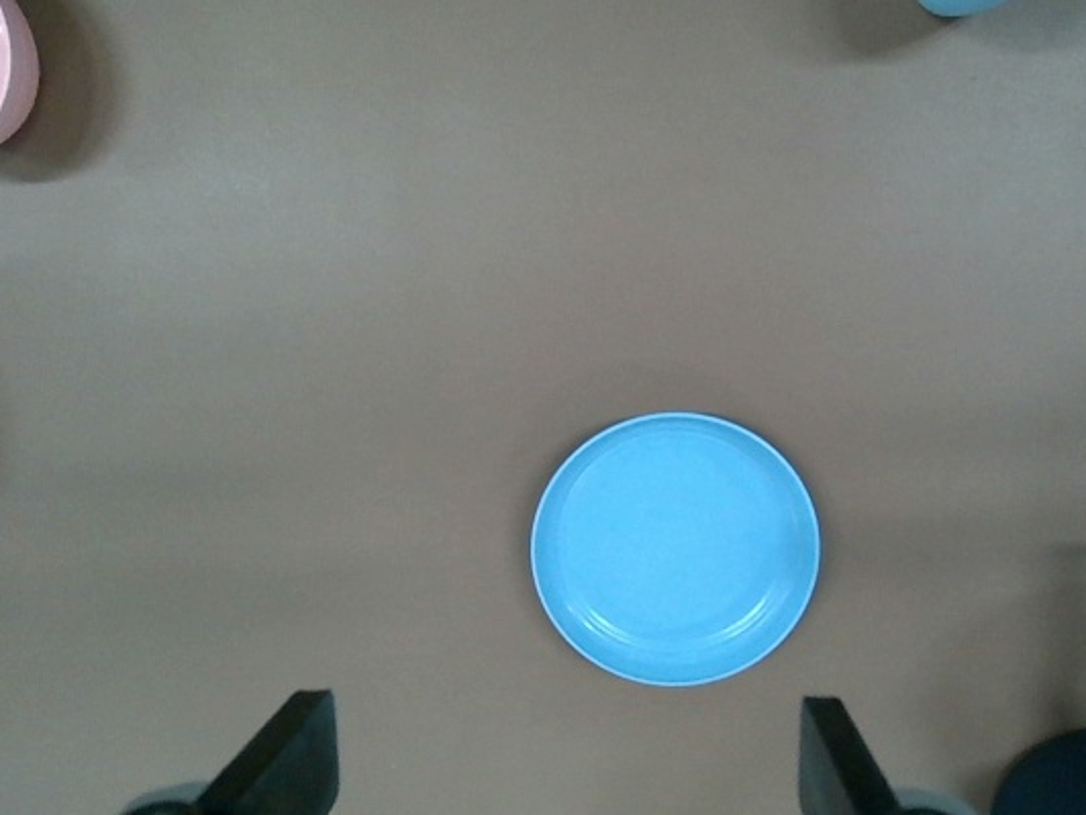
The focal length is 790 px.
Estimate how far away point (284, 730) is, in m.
0.132
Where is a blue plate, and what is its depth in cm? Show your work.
Pixel: (674, 532)
Edges: (531, 549), (819, 549)
Size in the image = 819 − 531 = 288 px
Actual size ≈ 20.0 cm
Distance from the camera = focal length × actual size ÷ size in the image = 790 × 20.0 ÷ 288 = 54.9 cm
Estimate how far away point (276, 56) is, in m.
0.502
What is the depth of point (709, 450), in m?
0.546
